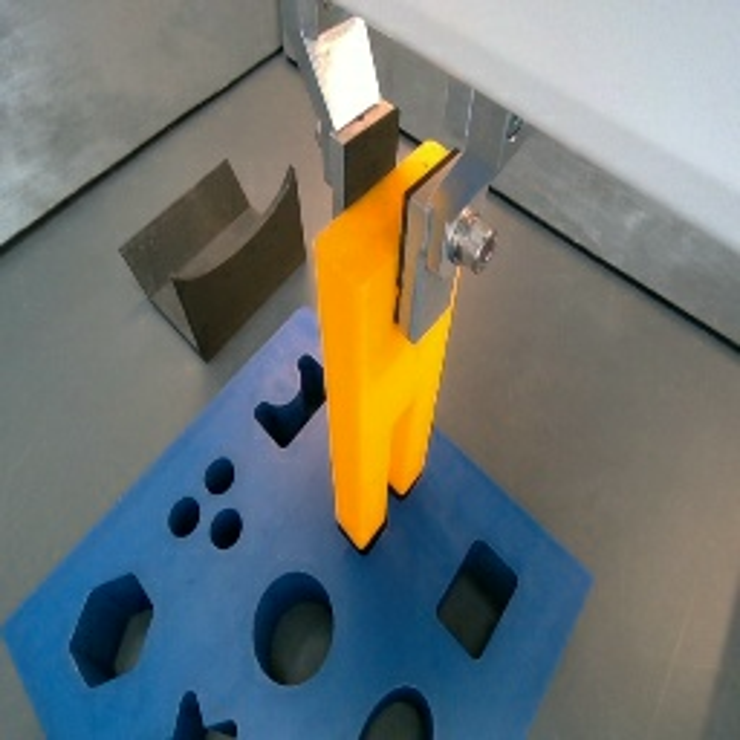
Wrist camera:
please estimate depth for pixel (602,209)
Use m.
0.406m

Work out how far pixel (290,411) is from the camera's viewpoint. Use m.
0.308m

Where along the depth axis is pixel (88,273), counting from the camera? Use m.
0.427m

How much distance separates the camera from pixel (160,325)? Use m.
0.396m

Give me the depth of pixel (247,643). Use m.
0.236m

What depth does the camera see pixel (180,374) at? Use m.
0.373m

